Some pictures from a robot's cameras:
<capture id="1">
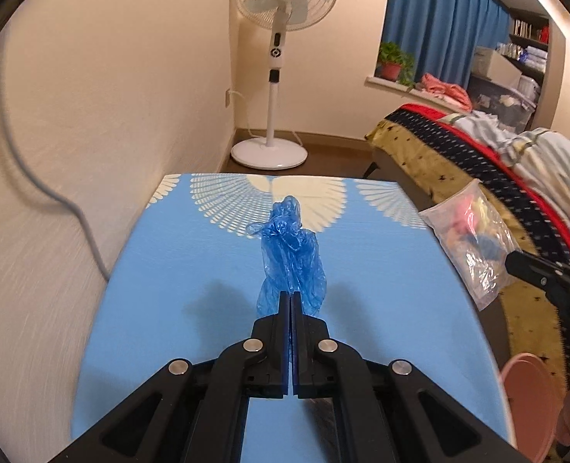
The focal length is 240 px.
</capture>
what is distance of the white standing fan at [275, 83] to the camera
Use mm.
959
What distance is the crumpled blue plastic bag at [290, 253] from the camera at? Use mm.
143
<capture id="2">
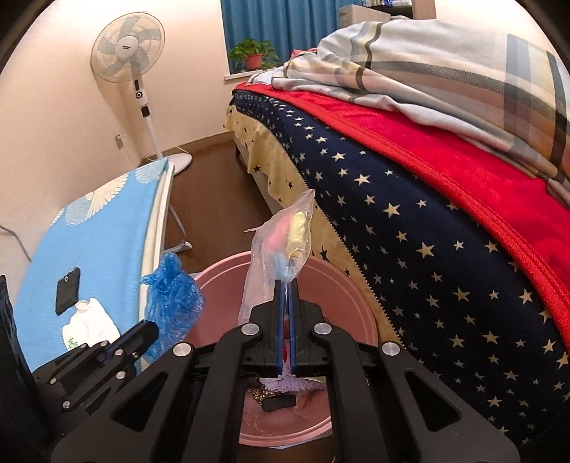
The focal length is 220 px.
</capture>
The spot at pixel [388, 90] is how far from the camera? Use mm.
219
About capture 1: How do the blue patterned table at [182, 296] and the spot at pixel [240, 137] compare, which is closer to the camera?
blue patterned table at [182, 296]
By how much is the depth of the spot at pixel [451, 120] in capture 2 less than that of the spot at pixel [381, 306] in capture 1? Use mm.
92
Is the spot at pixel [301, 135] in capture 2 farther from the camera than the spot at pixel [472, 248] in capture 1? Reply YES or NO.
YES
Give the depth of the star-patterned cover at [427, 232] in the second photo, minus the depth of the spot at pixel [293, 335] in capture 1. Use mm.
37
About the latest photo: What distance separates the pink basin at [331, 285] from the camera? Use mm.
280
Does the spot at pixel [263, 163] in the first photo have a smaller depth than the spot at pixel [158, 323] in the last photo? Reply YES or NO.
NO
